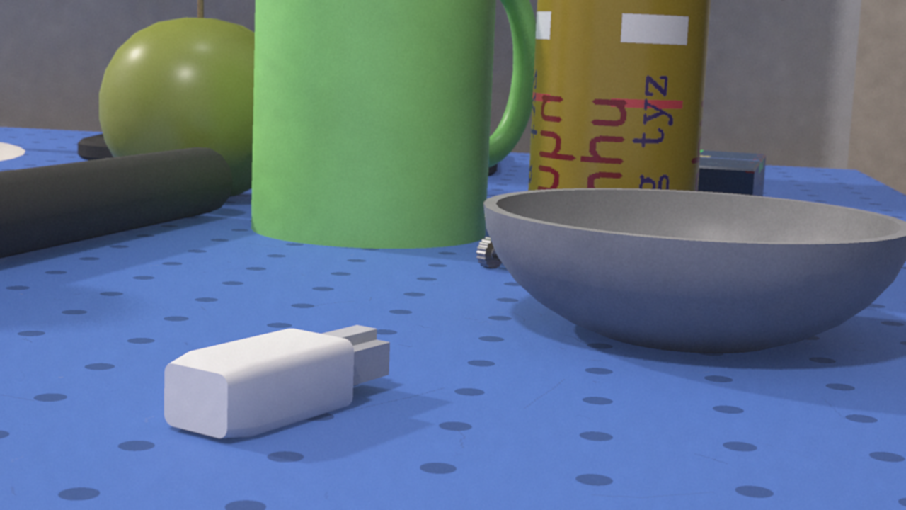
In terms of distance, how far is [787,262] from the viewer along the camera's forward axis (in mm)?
291

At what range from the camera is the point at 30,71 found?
1.013m

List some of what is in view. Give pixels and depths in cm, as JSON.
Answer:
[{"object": "bowl", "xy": [695, 273], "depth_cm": 29.1}]

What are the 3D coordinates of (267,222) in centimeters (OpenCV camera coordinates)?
(-6.3, -1.1, 47.4)

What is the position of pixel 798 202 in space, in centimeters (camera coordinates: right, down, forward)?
(9.3, -1.4, 37.3)

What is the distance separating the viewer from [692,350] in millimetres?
319

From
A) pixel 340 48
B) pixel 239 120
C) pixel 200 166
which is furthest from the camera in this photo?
pixel 239 120

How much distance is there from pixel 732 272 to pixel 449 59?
0.191 metres

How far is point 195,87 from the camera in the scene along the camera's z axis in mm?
529

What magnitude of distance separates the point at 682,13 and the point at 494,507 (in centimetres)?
23.6

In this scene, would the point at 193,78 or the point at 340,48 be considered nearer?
the point at 340,48

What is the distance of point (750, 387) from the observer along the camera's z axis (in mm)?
290

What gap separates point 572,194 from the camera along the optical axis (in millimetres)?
379

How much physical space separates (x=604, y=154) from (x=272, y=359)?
192 mm

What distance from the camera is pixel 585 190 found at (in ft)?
1.249

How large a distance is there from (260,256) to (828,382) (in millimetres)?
197

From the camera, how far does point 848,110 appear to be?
3.123ft

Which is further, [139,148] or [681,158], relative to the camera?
[139,148]
